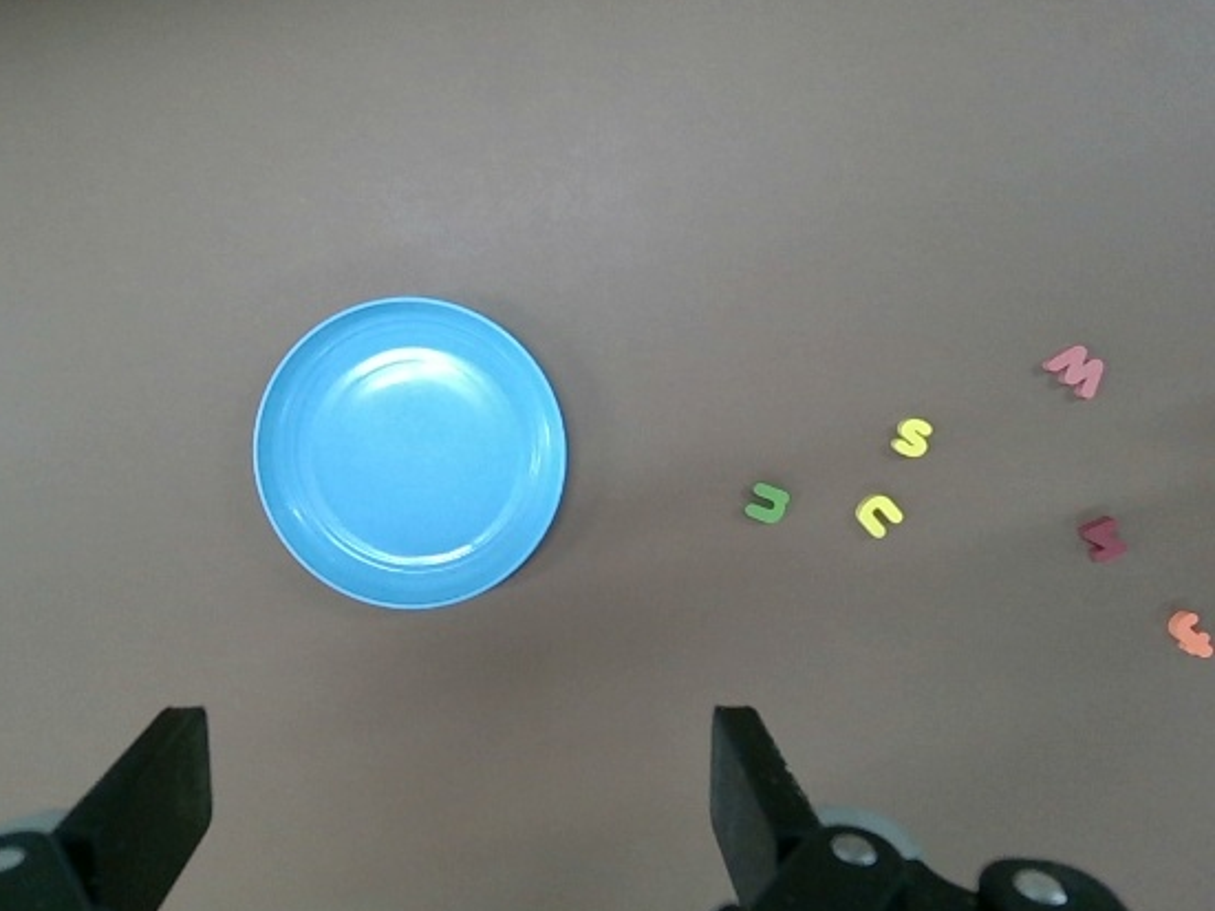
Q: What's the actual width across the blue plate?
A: My estimate is 198 mm.
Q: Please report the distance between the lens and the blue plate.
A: Roughly 556 mm.
